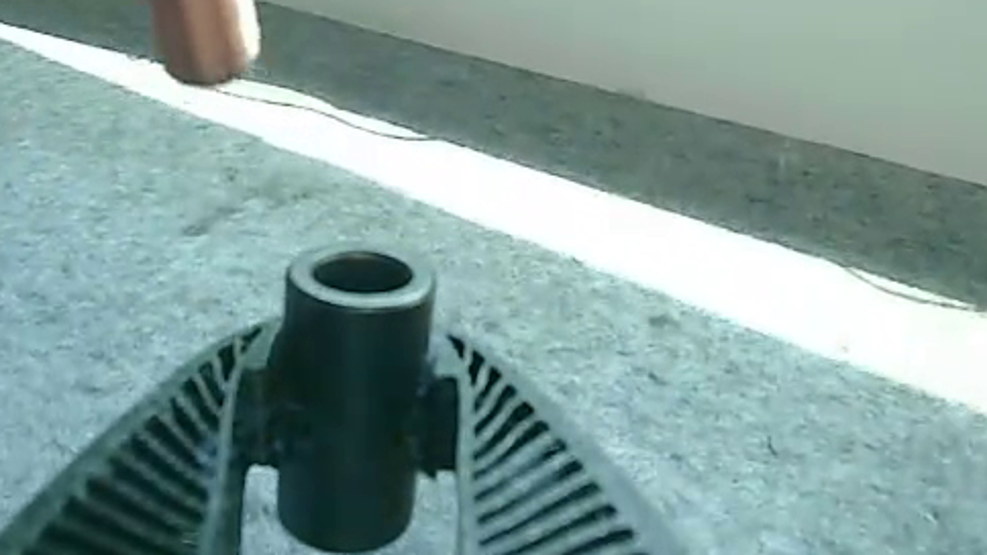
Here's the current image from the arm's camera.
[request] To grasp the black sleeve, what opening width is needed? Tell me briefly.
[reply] Best guess: 0.8 inches.
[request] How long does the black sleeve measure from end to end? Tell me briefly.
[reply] Best guess, 1.6 inches.
